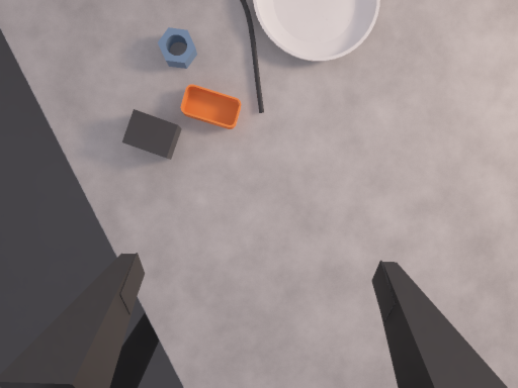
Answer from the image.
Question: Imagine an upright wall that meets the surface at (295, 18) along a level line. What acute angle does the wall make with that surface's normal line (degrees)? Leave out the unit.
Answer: 0

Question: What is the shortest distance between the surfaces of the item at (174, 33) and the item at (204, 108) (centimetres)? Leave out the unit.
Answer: 2.5

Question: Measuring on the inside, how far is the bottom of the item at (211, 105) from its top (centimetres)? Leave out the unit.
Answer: 1.4

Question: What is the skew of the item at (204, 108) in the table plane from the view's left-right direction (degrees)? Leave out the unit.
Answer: 16

